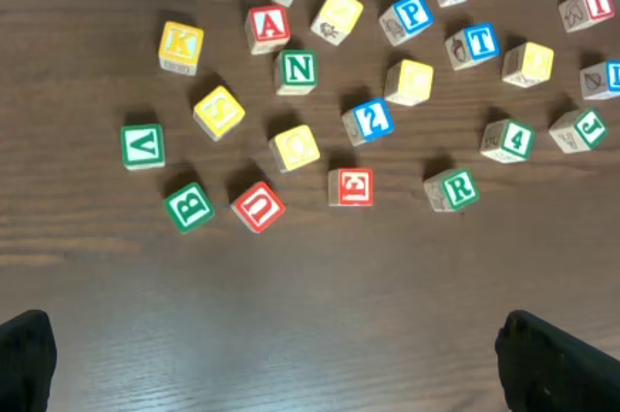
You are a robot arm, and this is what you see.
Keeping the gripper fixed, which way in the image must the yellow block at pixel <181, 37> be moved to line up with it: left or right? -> Right.
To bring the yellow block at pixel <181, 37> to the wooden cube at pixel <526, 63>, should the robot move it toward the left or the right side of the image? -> Right.
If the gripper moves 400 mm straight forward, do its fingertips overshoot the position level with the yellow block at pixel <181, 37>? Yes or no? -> Yes.
